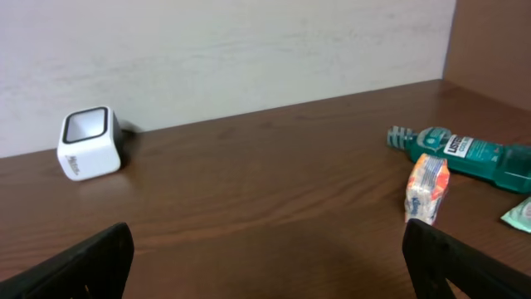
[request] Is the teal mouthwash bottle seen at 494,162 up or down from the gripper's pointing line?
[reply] down
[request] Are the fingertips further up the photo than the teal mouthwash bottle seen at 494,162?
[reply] no
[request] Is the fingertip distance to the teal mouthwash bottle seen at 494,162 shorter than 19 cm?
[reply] no
